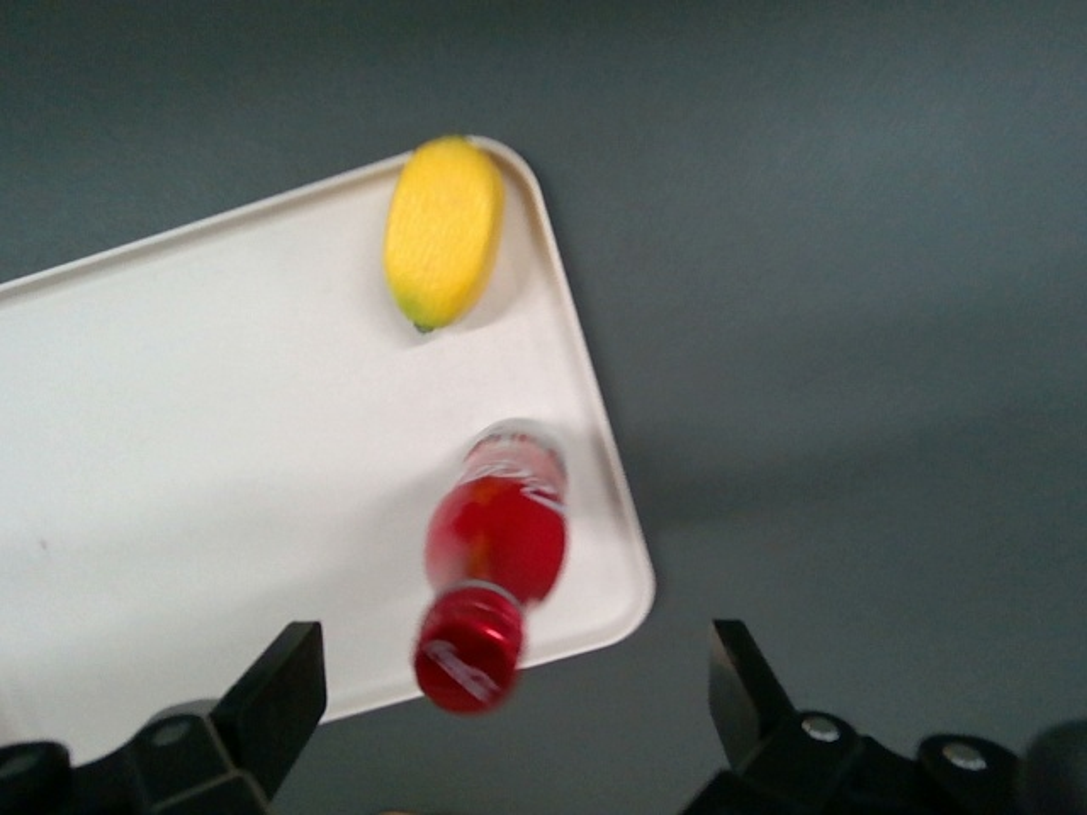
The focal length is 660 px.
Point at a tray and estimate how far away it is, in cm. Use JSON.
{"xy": [235, 437], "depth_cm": 33.5}
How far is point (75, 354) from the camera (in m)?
0.327
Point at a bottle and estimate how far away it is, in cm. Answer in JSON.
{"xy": [496, 533], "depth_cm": 22.2}
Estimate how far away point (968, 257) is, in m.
0.328
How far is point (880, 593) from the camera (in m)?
0.356
